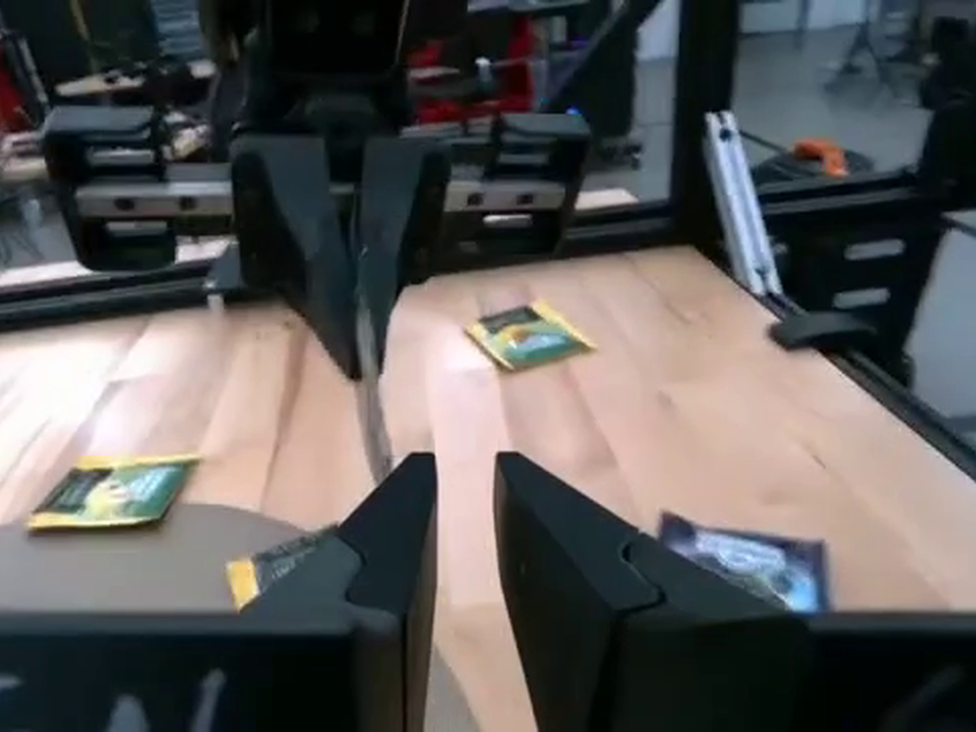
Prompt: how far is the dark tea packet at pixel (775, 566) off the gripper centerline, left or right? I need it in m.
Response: right by 0.136 meters

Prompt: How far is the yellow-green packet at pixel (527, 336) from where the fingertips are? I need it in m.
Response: around 0.355 meters

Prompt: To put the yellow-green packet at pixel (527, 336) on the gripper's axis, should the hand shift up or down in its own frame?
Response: down

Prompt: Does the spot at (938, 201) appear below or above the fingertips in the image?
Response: above

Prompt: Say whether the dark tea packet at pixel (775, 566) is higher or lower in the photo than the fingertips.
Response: lower

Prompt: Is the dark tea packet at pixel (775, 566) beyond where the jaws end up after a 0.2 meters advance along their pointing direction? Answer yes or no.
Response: no

